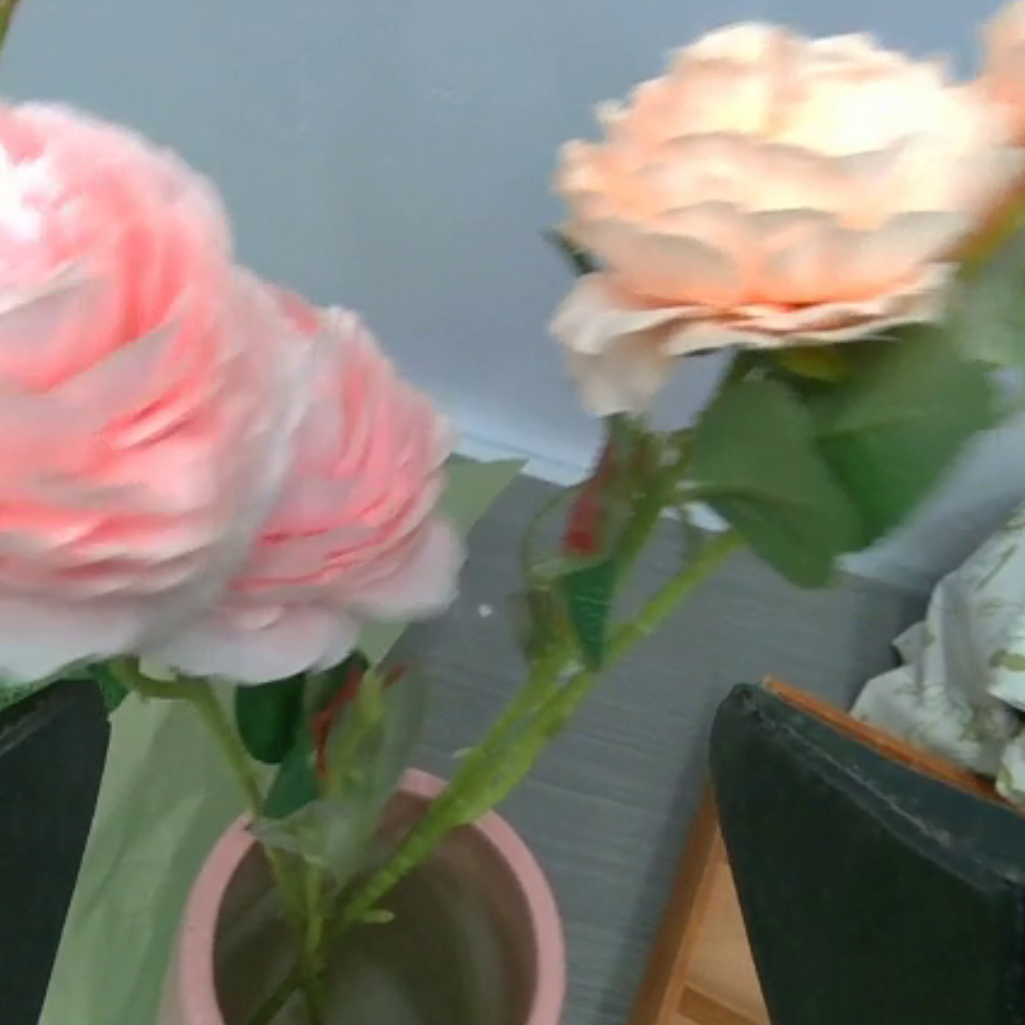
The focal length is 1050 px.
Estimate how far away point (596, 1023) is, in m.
0.50
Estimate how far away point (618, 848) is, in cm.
54.8
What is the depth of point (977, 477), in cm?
61.4
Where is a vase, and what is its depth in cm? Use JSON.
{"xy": [443, 977], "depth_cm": 28.2}
